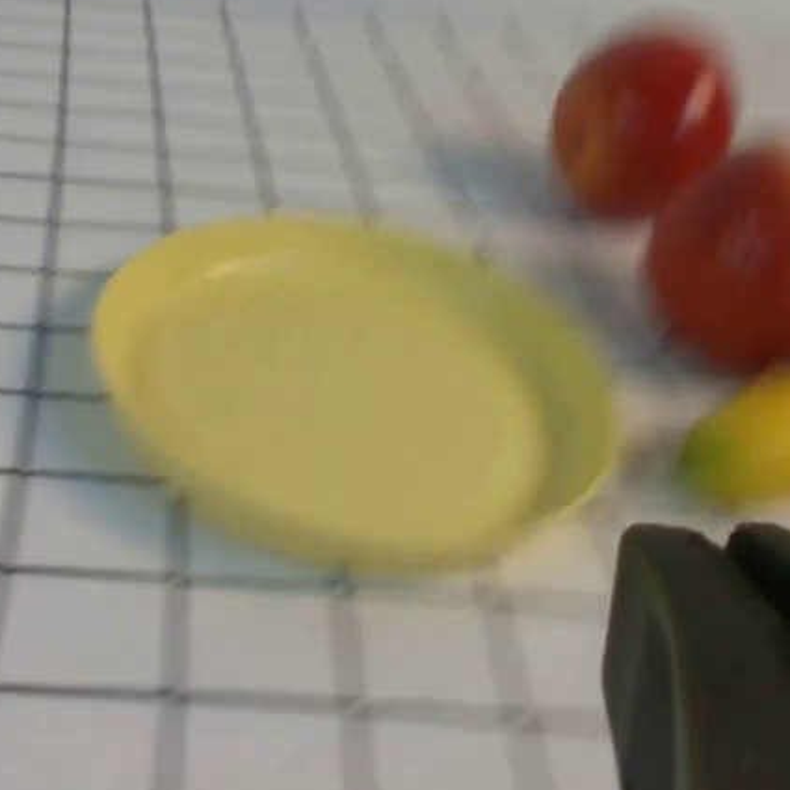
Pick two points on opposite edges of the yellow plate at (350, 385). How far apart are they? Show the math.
Real size ≈ 16.9 cm
Edge pixels: (89, 334), (612, 457)
Size in pixels = √((612 − 89)² + (457 − 334)²) = 537 px
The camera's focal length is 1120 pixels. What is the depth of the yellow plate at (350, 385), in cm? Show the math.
Distance from the camera = focal length × real size / size in pixels = 1120 × 16.9 / 537 = 35.2 cm
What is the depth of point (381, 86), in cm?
58.7
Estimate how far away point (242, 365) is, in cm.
38.1
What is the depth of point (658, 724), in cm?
7.8
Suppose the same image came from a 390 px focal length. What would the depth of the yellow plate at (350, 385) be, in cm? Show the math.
Distance from the camera = focal length × real size / size in pixels = 390 × 16.9 / 537 = 12.3 cm
